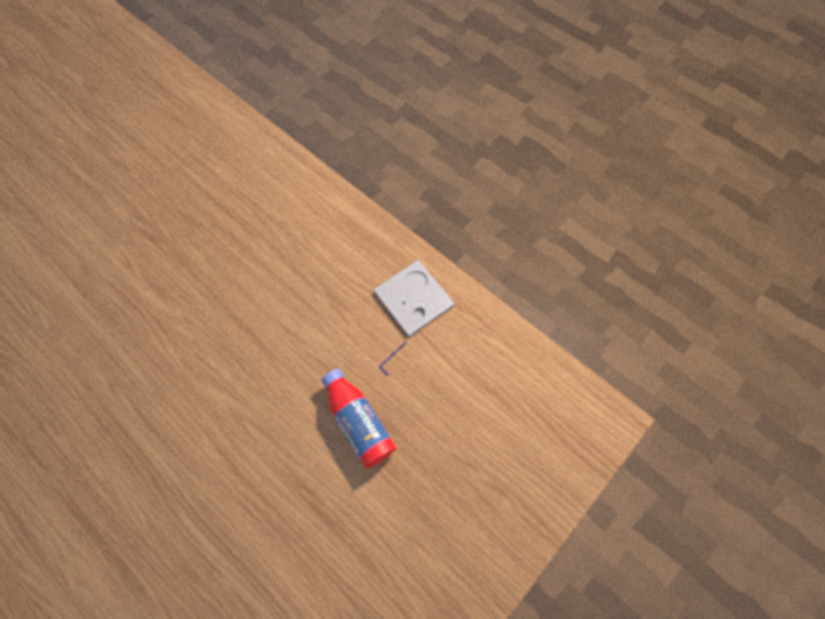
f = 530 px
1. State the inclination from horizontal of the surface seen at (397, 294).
approximately 1°
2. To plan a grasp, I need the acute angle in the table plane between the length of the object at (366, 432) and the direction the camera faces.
approximately 29°
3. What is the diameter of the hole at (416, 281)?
approximately 1.4 in
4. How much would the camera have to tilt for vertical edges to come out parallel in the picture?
approximately 68°
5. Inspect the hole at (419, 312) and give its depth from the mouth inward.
approximately 0.4 in
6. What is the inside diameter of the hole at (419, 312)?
approximately 0.7 in
